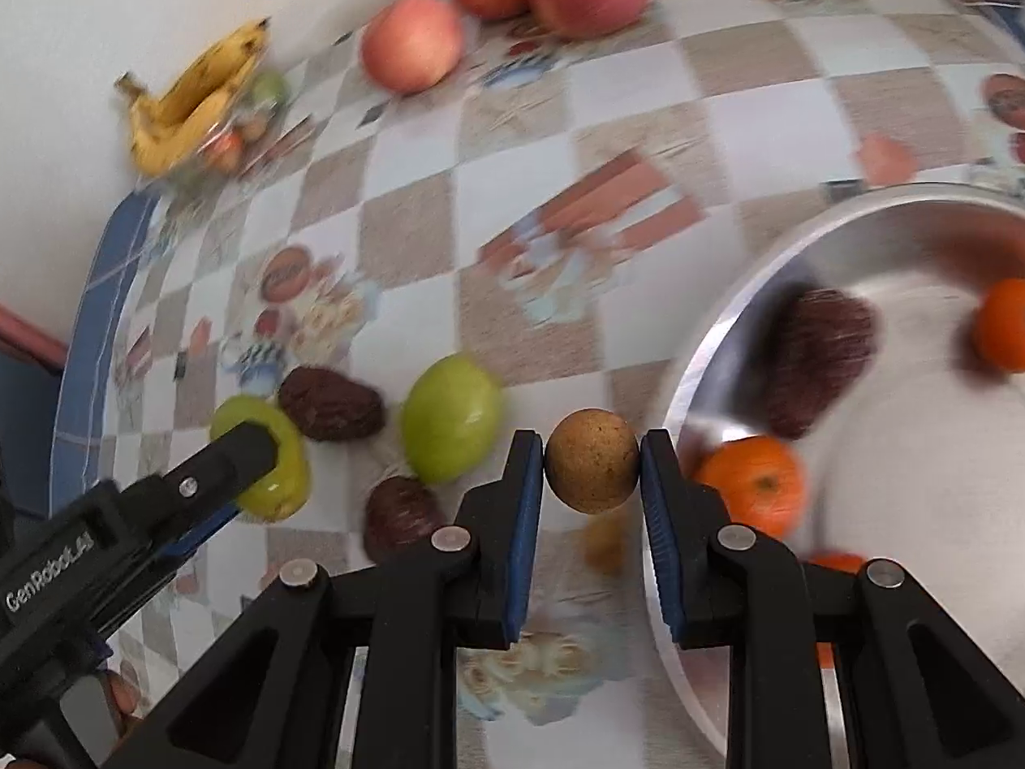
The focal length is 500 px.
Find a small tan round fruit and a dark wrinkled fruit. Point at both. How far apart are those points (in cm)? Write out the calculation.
Small tan round fruit: pixel (589, 446), depth ≈ 11.4 cm
Dark wrinkled fruit: pixel (328, 405), depth ≈ 19.9 cm
Difference in the image plane ≈ 11.6 cm
Depth difference = 19.9 − 11.4 = 8.5 cm
Distance = √(difference in the image plane² + depth difference²) = √(11.6² + 8.5²) = 14.4 cm
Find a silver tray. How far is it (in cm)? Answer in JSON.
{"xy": [963, 494], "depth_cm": 13.5}
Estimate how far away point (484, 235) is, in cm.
23.2
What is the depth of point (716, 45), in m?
0.235
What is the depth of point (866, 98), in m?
0.195
